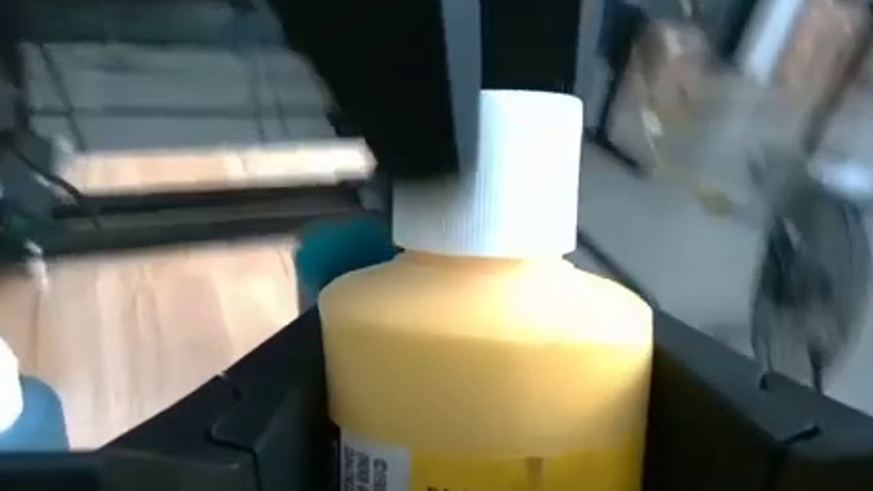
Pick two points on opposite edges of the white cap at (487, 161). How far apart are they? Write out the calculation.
Real size ≈ 2.1 cm
Opposite edges: (482, 257), (491, 91)
Apparent size = √((491 - 482)² + (257 - 91)²) = 166 px
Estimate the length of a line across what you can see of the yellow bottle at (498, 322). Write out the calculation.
Real size ≈ 4.3 cm
Opposite edges: (323, 322), (650, 322)
Apparent size = 650 - 323 = 327 px
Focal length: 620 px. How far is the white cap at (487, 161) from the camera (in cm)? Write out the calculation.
Distance from the camera = focal length × real size / apparent size = 620 × 2.1 / 166 = 7.8 cm
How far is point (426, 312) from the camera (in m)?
0.075
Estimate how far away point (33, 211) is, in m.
0.494
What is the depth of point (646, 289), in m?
2.170
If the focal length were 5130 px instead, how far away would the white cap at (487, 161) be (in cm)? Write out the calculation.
Distance from the camera = focal length × real size / apparent size = 5130 × 2.1 / 166 = 64.9 cm
